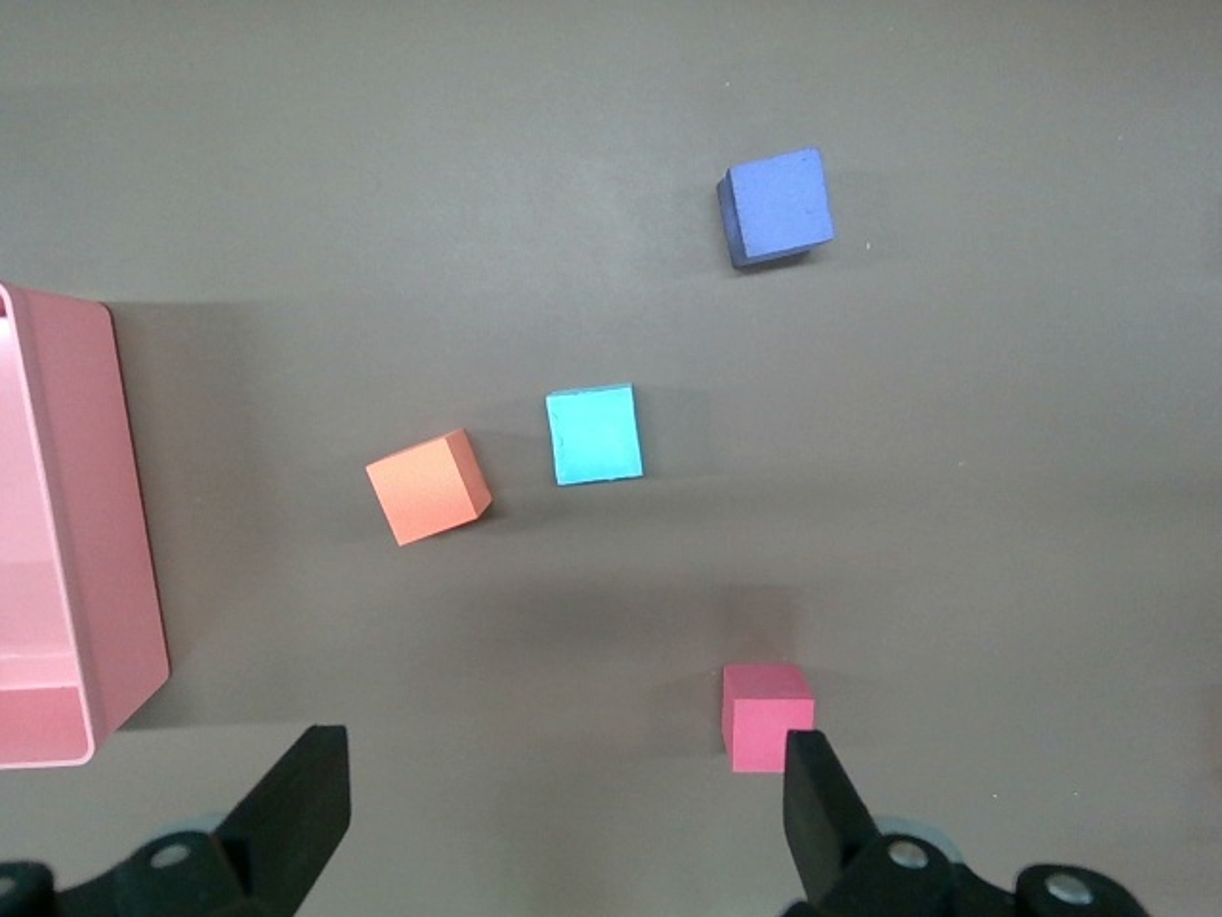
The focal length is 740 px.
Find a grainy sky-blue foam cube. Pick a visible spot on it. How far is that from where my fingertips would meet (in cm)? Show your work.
Where the fingertips would meet: at (570, 746), depth ≈ 16.4 cm
Grainy sky-blue foam cube: at (774, 199), depth ≈ 47.2 cm
Ahead = object depth − fingertip depth = 47.2 − 16.4 = 30.8 cm
Right of the fingertips ≈ 11.1 cm
Down from the fingertips ≈ -23.3 cm
Distance = √(ahead² + right² + down²) = √(30.8² + 11.1² + (-23.3)²) = 40.2 cm
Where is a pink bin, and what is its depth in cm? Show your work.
Location: (83, 639)
Opposite edges: (84, 302), (84, 761)
Size in pixels = 761 − 302 = 459 px
Real size ≈ 31.5 cm
Depth = focal length × real size ÷ size in pixels = 740 × 31.5 ÷ 459 = 50.8 cm
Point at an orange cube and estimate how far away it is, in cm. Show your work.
Location: (430, 486)
Opposite edges: (383, 507), (480, 468)
Size in pixels = √((480 − 383)² + (507 − 468)²) = 105 px
Real size ≈ 7.6 cm
Depth = focal length × real size ÷ size in pixels = 740 × 7.6 ÷ 105 = 53.6 cm
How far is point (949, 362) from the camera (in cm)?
54.9
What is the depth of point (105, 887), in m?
0.105
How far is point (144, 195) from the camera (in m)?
0.530
